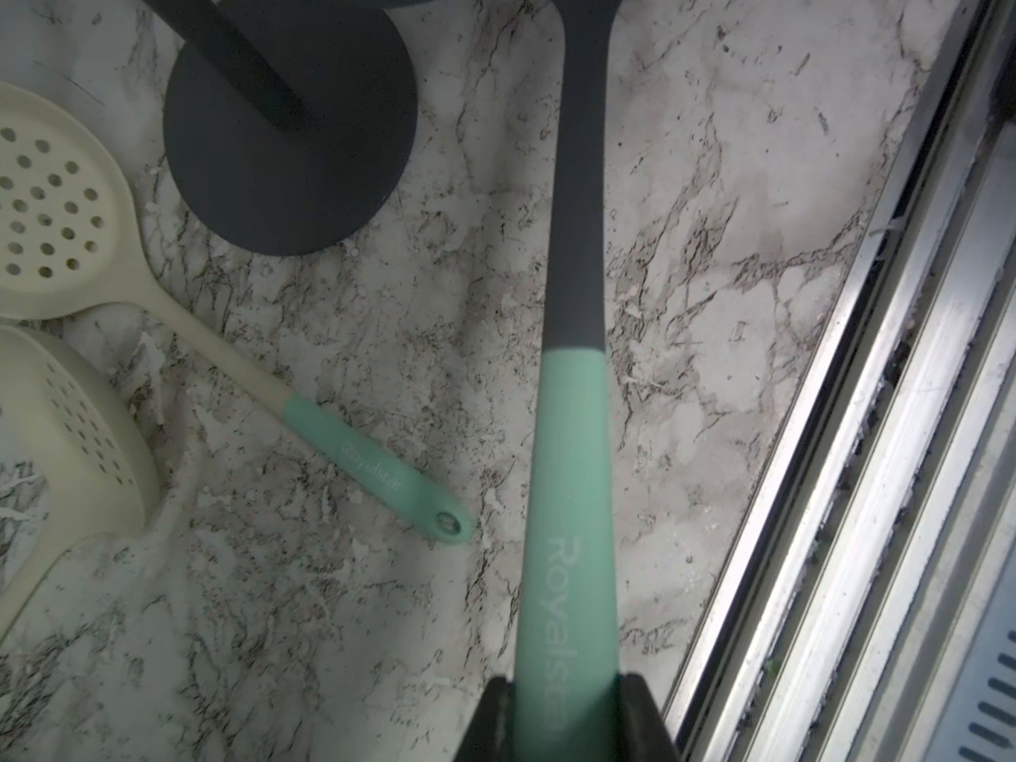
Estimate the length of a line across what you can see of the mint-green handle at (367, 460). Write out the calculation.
True span ≈ 10.8 cm
Edge pixels: (288, 399), (469, 538)
Span in pixels = √((469 − 288)² + (538 − 399)²) = 228 px
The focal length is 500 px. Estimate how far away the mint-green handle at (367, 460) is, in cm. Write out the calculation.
Distance from the camera = focal length × true span / span in pixels = 500 × 10.8 / 228 = 23.7 cm
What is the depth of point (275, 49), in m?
0.252
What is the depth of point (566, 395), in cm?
9.7
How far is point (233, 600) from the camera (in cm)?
25.2
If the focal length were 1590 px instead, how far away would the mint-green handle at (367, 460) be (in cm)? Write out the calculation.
Distance from the camera = focal length × true span / span in pixels = 1590 × 10.8 / 228 = 75.3 cm
